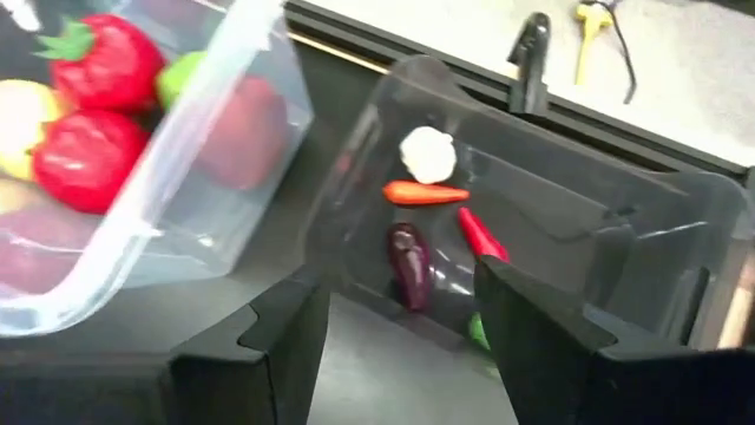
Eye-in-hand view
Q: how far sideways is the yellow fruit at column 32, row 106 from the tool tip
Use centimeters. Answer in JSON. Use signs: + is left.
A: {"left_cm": 24.2}
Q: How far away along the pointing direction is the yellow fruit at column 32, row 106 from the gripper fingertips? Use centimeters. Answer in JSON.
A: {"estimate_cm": 16.8}
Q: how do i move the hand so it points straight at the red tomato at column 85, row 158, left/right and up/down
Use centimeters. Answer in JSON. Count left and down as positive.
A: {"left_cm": 19.0, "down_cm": -0.2}
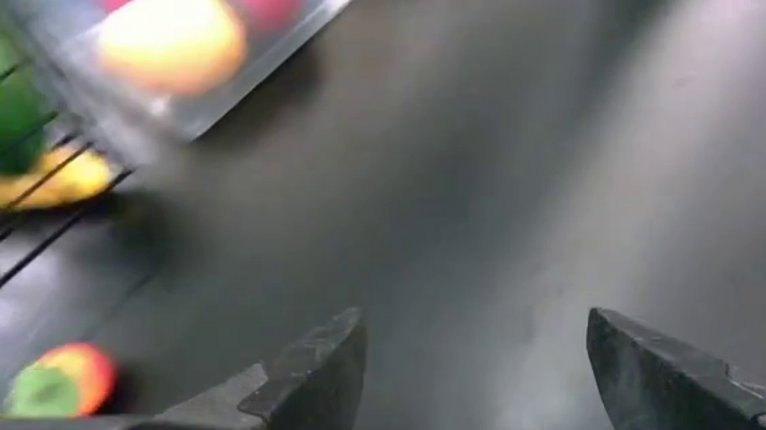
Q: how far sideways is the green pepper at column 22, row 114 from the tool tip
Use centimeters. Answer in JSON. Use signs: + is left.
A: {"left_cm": 19.5}
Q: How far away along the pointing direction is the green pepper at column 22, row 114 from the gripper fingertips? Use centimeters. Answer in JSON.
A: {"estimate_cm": 10.4}
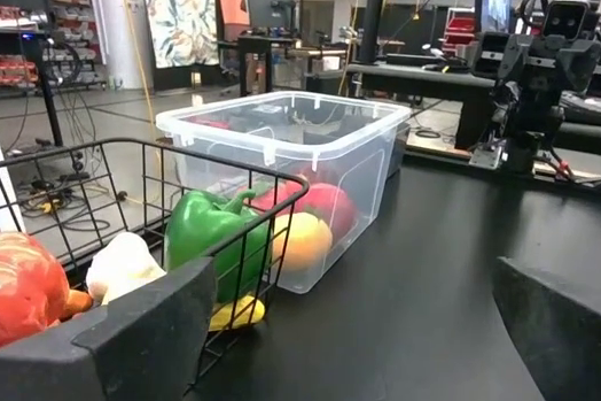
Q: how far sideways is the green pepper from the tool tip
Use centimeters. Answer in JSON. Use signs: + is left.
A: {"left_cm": 8.7}
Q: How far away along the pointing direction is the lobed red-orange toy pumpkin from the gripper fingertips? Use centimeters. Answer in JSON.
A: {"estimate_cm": 5.9}
